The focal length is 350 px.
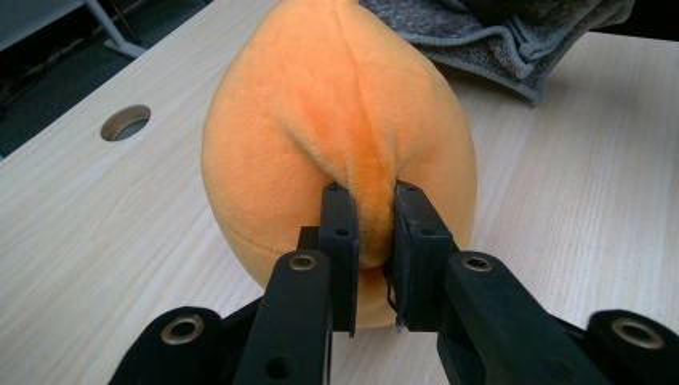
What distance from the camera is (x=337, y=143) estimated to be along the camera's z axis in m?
0.093

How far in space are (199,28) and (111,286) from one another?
0.326 m

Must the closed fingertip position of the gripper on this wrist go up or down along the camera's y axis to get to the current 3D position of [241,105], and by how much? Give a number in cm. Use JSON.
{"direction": "up", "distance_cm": 3.3}

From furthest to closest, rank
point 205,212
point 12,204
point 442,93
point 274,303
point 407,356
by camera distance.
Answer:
point 12,204 → point 205,212 → point 407,356 → point 442,93 → point 274,303

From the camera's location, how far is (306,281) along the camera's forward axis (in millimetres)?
65

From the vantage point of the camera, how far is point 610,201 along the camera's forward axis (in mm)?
204

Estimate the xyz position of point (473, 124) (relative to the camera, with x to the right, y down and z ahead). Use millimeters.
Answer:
(99, -51, 256)

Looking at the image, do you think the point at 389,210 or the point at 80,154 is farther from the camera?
the point at 80,154

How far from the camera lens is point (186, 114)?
1.050 feet

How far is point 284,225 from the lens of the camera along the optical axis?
0.099 meters

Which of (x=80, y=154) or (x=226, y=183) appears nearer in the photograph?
(x=226, y=183)

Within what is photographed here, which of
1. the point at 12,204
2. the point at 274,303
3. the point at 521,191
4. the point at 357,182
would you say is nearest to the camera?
the point at 274,303

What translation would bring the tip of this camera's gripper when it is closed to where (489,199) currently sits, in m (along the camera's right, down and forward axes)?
(0.084, -0.003, 0.104)

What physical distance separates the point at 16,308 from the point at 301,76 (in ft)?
0.860

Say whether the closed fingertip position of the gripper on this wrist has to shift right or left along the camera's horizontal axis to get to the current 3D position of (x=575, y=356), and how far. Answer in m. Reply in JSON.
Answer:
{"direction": "right", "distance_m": 0.023}

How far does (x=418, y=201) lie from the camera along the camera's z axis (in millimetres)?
91

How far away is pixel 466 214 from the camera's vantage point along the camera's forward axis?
0.137 meters

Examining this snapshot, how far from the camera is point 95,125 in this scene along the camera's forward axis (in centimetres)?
33.5

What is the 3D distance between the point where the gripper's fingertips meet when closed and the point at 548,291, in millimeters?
128

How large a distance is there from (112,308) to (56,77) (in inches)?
82.70

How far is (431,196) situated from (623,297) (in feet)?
0.444

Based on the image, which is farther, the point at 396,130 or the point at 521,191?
the point at 521,191

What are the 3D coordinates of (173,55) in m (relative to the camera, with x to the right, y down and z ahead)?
(-0.187, -0.155, 0.390)

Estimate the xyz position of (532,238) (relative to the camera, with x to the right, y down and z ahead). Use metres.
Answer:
(0.110, 0.026, 0.198)

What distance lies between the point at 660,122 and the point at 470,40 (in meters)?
0.138

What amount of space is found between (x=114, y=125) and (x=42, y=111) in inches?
67.33

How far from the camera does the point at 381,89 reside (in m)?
0.100
